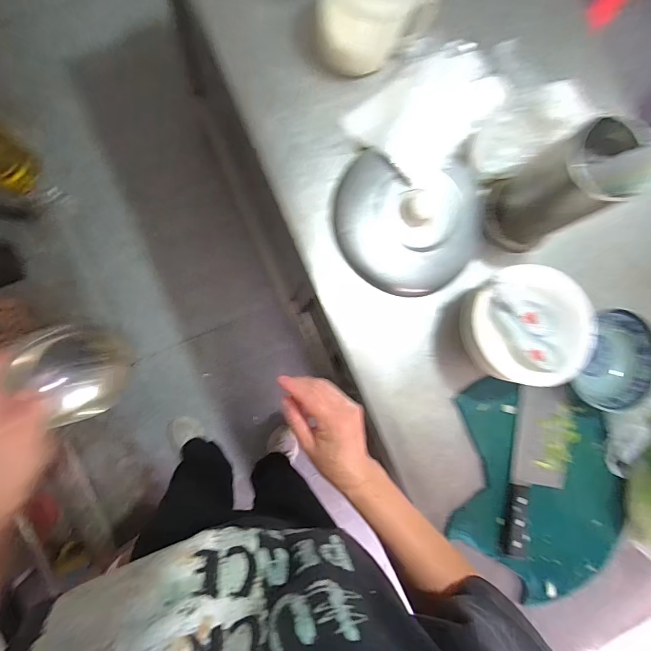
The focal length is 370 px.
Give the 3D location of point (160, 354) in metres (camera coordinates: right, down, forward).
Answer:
(-0.541, 0.099, 1.176)

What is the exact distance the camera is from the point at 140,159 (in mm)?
1168

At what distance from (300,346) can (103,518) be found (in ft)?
2.625

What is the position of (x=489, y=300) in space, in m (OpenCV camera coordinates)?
(0.214, -0.030, 0.512)

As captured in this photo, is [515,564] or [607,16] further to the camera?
[607,16]

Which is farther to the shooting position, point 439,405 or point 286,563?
point 439,405

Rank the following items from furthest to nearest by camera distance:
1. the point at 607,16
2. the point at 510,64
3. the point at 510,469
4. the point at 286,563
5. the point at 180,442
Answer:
the point at 607,16
the point at 180,442
the point at 510,64
the point at 510,469
the point at 286,563

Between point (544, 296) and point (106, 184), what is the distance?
1.350 m

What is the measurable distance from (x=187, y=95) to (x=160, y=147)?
0.171m

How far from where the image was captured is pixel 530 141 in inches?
21.53

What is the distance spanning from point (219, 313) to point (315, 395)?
947 millimetres

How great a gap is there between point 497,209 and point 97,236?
1.181 metres

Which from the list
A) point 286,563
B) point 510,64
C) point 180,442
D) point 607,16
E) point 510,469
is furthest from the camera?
point 607,16

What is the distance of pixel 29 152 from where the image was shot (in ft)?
3.796

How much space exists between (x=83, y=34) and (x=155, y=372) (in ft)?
4.115

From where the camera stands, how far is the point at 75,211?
3.975ft

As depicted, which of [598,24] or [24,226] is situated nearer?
[24,226]

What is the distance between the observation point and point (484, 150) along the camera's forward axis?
1.872 ft

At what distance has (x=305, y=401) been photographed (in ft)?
1.154

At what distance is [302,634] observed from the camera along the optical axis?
0.642ft

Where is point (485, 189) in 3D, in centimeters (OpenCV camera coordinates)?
(23.6, -20.1, 59.3)

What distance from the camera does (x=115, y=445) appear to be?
110.0cm

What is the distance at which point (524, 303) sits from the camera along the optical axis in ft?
1.690
